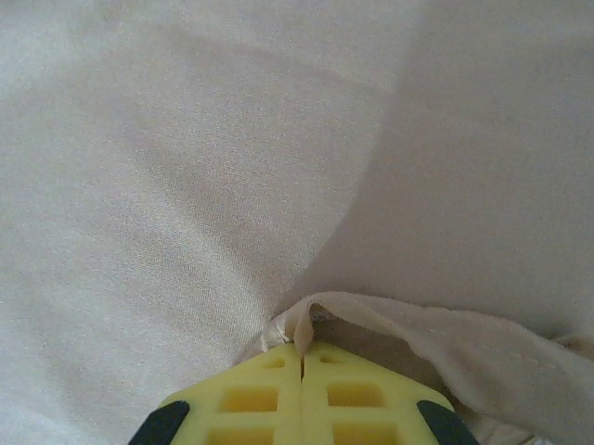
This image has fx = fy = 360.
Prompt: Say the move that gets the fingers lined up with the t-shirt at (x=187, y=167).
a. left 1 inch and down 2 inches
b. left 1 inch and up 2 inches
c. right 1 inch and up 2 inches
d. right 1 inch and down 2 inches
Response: b.

